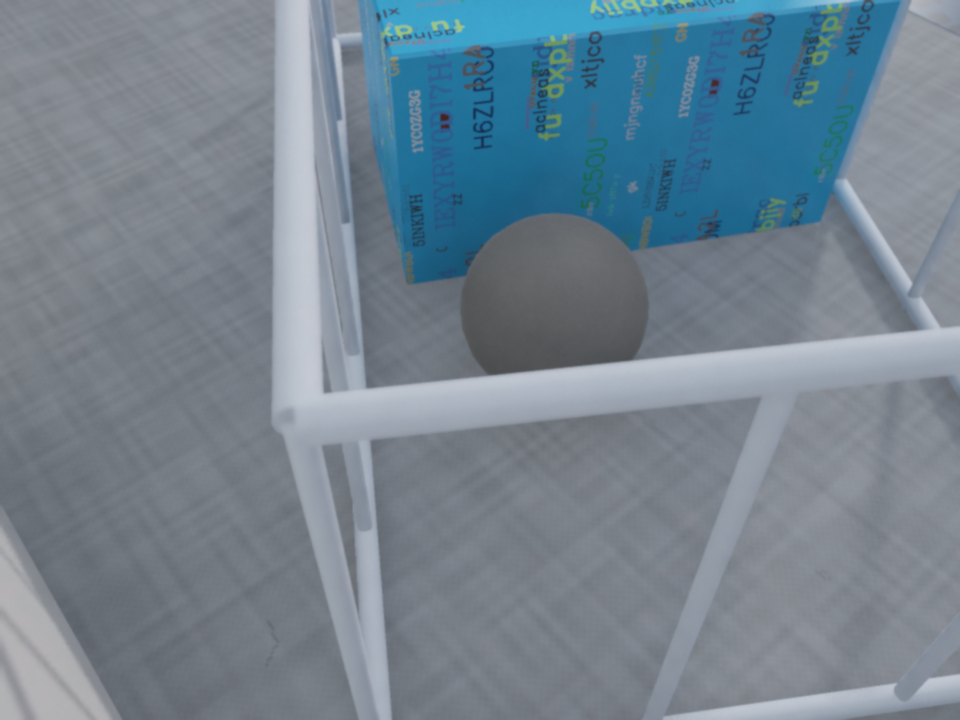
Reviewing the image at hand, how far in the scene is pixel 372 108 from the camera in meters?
0.265

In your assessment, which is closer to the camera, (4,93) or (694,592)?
(694,592)

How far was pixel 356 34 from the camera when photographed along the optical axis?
32.0cm

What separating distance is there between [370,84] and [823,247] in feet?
0.439

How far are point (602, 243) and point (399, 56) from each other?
0.059 m

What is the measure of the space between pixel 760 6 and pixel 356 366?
4.89 inches

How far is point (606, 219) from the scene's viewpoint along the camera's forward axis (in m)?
0.245

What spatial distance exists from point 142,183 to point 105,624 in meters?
0.141

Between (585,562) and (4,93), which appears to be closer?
(585,562)

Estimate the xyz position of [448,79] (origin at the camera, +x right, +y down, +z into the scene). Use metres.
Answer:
(-0.007, -0.061, 0.203)

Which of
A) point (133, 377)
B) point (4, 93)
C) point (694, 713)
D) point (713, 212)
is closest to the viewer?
point (694, 713)

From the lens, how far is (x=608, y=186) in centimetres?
23.6

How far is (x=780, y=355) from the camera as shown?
8.9 cm

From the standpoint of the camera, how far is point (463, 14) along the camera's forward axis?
207 mm

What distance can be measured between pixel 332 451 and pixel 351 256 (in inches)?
2.36

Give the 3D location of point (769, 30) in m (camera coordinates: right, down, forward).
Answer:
(0.066, -0.075, 0.212)

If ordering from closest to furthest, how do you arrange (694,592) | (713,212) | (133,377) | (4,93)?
1. (694,592)
2. (133,377)
3. (713,212)
4. (4,93)

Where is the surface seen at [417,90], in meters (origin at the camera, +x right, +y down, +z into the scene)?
(-0.014, -0.059, 0.203)

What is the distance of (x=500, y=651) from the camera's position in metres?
0.181

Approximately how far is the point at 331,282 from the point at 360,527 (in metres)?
0.069

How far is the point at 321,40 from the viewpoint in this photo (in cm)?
21.4

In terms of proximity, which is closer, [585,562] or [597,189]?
[585,562]

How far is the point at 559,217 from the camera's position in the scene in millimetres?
203
